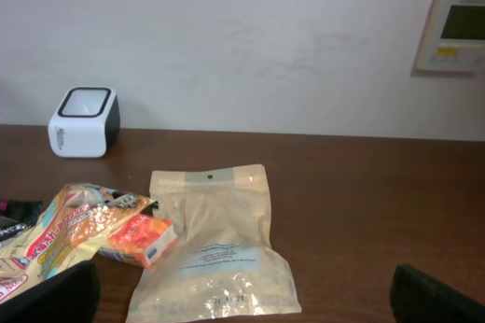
the beige pouch at (220, 276) left-right offset relative to the gripper (mm; use signs: + is right) ... -21
forward reach from fingertips to the beige pouch at (220, 276) (mm) ... 129
